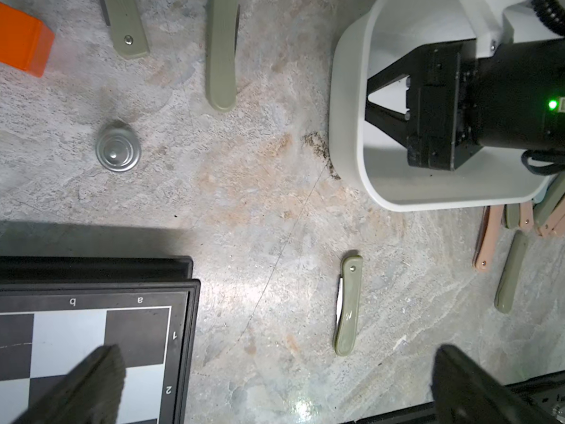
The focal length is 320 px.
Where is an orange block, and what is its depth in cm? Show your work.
Position in the image: (10, 36)
Opposite edges: (1, 62), (21, 12)
Size in the image = √((21 - 1)² + (62 - 12)²) = 54 px
True size ≈ 2.8 cm
Depth = focal length · true size / size in the image = 320 · 2.8 / 54 = 16.6 cm
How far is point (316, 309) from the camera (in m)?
0.316
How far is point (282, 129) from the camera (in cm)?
27.6
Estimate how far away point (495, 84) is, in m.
0.189
